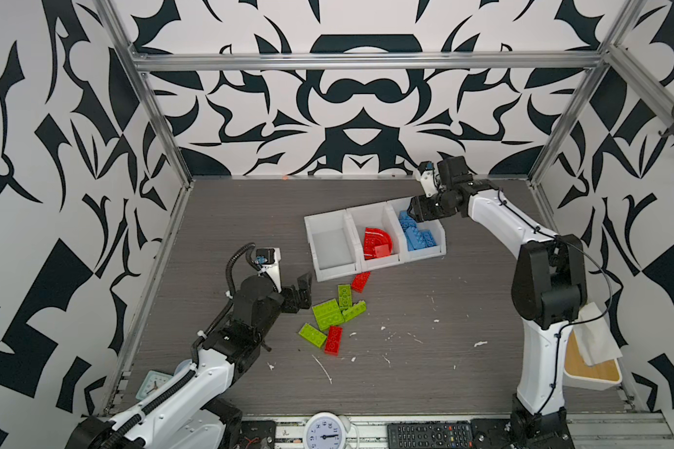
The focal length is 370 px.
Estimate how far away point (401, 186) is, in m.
1.261
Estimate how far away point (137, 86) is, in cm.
99.1
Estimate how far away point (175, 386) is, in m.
0.509
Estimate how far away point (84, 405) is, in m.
0.795
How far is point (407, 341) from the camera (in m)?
0.898
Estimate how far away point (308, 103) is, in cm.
108.5
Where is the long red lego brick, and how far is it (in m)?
(359, 283), 0.979 m
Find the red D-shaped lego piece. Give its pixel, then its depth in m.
(376, 243), 1.038 m
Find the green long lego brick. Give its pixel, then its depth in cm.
(345, 290), 94.8 cm
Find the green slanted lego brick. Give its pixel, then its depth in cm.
(358, 309), 92.9 cm
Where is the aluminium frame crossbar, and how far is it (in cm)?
(129, 62), 93.7 cm
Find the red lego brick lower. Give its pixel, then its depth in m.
(334, 335), 0.882 m
